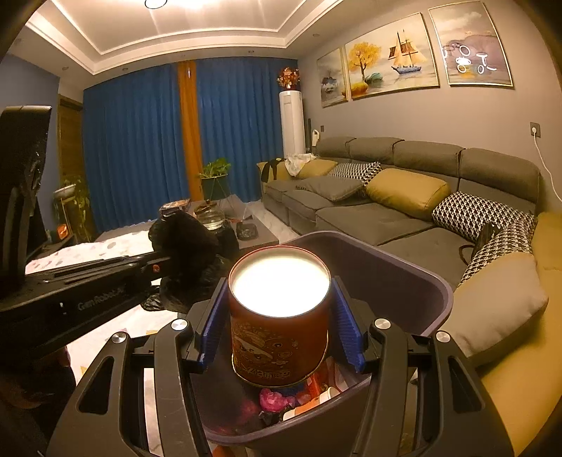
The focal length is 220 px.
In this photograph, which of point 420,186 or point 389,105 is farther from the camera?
point 389,105

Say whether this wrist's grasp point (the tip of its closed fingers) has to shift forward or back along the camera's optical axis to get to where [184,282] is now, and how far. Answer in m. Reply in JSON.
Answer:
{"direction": "forward", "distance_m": 0.021}

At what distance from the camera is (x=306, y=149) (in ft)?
10.406

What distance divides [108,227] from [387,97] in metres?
3.984

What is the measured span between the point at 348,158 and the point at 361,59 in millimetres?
1192

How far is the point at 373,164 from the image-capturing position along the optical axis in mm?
1636

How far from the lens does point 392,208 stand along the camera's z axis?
137.2cm

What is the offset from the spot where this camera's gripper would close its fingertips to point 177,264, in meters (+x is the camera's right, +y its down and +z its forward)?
(-0.071, -0.014, 0.005)

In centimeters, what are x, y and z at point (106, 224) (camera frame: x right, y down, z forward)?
(-264.6, -9.3, 253.3)

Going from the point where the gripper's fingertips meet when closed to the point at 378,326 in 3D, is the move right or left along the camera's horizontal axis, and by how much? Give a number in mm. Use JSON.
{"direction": "right", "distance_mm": 36}

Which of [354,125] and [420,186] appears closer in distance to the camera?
[420,186]

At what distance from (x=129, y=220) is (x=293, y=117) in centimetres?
287.0

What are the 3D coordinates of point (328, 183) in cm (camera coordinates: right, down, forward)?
(40.5, -39.2, 174.9)

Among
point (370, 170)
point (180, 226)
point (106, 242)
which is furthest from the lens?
point (370, 170)

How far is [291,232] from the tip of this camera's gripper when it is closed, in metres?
1.925

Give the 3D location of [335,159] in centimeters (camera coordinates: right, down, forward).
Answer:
(65.5, -83.3, 238.4)

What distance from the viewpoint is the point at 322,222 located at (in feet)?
4.620

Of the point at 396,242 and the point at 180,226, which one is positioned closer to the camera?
the point at 180,226

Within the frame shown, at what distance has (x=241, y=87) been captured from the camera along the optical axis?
2.732m

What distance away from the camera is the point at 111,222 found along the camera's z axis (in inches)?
100.96

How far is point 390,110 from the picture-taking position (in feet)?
5.417

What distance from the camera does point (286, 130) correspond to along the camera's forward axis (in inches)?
118.54

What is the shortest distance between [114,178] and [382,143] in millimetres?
3406

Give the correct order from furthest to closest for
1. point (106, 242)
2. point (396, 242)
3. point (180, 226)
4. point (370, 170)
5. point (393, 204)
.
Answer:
point (370, 170)
point (393, 204)
point (396, 242)
point (106, 242)
point (180, 226)

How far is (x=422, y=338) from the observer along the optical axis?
6.6 cm

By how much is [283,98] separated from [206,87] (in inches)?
46.08

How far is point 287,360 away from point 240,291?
4.2 centimetres
